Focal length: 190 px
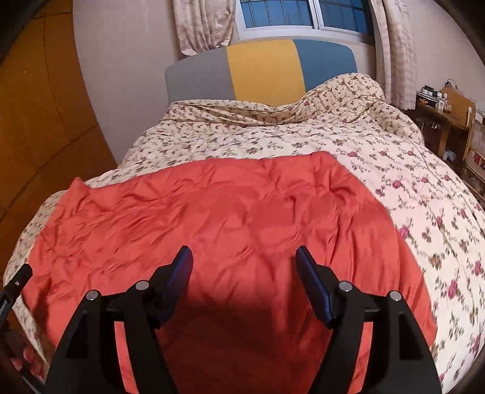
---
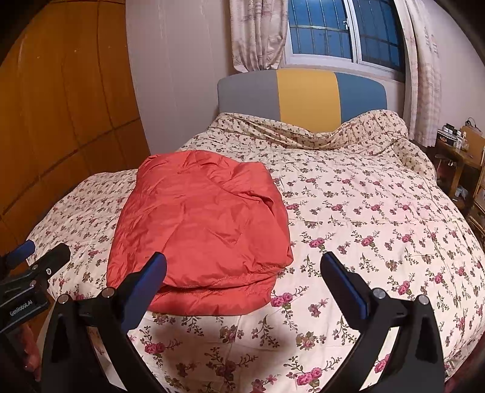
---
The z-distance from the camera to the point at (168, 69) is 47.6 inches.
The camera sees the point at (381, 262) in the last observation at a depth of 9.5 inches.
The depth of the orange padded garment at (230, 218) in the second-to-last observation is 6.6 inches.
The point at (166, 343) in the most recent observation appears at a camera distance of 7.0 inches.
